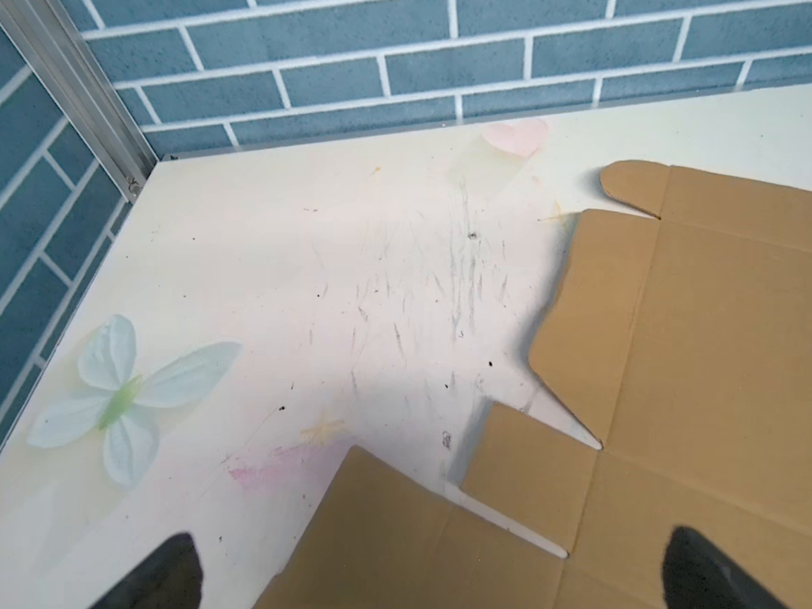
the sheet at 795,400 approach depth from the fingertips	0.109 m.
the sheet at 795,400 left/right of gripper	Right.
